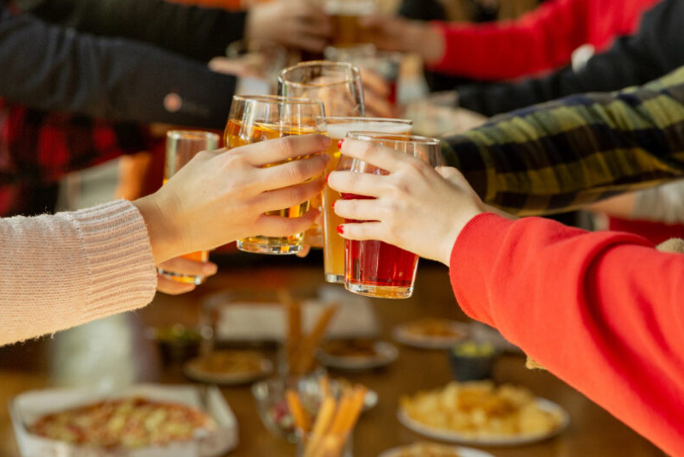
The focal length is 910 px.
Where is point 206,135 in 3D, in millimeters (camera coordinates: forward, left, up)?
(1055, 157, 108)

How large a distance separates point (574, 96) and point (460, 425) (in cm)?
64

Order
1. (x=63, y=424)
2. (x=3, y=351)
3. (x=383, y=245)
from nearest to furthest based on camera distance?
(x=383, y=245)
(x=63, y=424)
(x=3, y=351)

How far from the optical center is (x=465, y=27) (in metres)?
2.76

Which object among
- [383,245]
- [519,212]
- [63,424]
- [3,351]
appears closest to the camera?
[383,245]

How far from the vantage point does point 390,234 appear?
0.80m

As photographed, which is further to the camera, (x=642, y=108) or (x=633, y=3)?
(x=633, y=3)

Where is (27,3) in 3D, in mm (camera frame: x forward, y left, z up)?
(2282, 789, 565)

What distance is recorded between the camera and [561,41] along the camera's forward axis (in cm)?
276

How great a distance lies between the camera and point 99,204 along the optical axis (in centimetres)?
89

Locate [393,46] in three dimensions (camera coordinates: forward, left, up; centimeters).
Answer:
(225, -12, 45)

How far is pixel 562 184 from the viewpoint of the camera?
1.25 metres

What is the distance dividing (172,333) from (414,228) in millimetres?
1382

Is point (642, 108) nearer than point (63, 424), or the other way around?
point (642, 108)

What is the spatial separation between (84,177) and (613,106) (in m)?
3.76

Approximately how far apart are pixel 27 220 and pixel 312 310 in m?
1.53

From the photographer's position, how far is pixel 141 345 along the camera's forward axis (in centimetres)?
216

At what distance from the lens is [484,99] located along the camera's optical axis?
2049 millimetres

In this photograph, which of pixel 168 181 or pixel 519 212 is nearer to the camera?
pixel 168 181

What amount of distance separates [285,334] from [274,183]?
1148 mm

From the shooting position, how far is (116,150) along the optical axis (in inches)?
88.1

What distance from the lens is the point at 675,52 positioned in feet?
6.31

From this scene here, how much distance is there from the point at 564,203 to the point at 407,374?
846 mm
